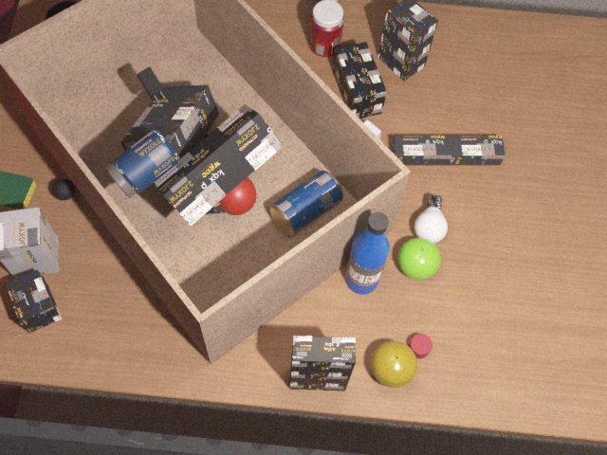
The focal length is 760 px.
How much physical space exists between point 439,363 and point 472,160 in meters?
0.394

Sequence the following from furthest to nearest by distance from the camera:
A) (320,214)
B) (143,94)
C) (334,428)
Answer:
(334,428), (143,94), (320,214)

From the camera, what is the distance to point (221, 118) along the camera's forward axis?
1.465 m

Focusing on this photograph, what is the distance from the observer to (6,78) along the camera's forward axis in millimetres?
1294

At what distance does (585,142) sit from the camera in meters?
1.473

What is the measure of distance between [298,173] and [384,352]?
1.275 feet

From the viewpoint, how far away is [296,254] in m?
1.114

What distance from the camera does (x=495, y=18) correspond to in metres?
1.599

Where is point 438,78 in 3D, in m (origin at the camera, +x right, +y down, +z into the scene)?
(0.271, -0.300, 1.527)

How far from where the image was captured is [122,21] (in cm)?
139.3

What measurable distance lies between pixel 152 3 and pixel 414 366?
81.3cm

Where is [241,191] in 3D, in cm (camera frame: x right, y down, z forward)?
(-10.3, -6.0, 125.0)

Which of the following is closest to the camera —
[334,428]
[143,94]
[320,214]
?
[320,214]

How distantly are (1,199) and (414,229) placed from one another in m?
0.740

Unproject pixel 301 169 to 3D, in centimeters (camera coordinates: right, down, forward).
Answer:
(-0.5, -10.9, 142.2)

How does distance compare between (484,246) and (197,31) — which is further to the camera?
(197,31)

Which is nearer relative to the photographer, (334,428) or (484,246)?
(484,246)

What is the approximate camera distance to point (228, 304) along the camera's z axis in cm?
108.1

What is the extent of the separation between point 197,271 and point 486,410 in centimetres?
53.8

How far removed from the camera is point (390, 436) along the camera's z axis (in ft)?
6.126

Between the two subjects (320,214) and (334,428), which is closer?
(320,214)

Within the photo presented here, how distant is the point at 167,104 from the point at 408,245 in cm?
48.8

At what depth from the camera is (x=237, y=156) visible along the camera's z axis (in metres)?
1.201
